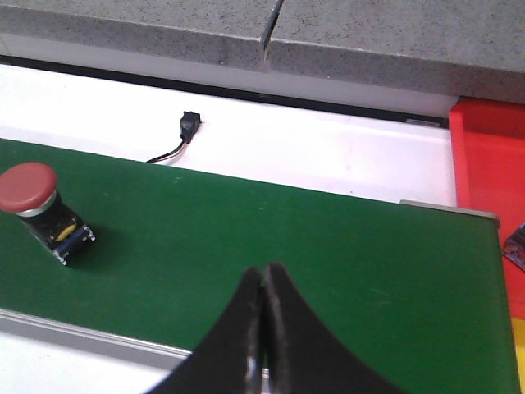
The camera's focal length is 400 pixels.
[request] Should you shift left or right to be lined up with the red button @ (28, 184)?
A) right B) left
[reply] B)
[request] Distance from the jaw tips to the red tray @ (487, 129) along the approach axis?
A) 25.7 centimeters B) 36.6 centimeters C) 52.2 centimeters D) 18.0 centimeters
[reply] B)
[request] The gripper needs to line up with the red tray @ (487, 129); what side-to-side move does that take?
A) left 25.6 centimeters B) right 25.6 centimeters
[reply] B)
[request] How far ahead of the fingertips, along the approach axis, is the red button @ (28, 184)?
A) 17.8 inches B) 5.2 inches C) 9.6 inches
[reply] B)
